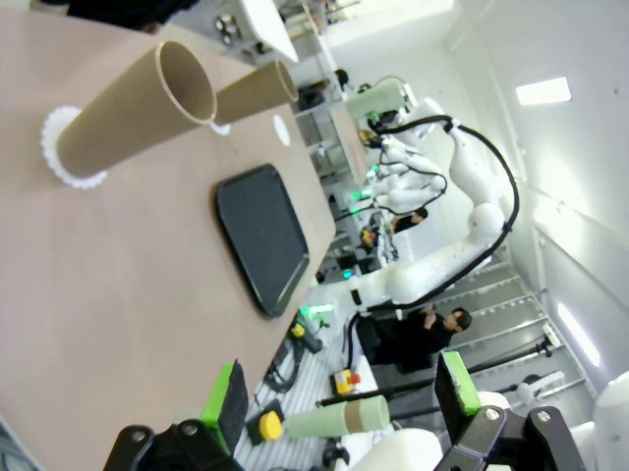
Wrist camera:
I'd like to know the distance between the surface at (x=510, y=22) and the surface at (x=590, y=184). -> Around 5.4 ft
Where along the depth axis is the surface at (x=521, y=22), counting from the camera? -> Around 7.7 ft
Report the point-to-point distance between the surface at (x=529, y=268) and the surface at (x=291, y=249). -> Around 14.1 ft
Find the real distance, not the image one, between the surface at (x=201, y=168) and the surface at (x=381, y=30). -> Around 11.9 ft
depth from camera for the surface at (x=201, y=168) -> Around 1.9 ft
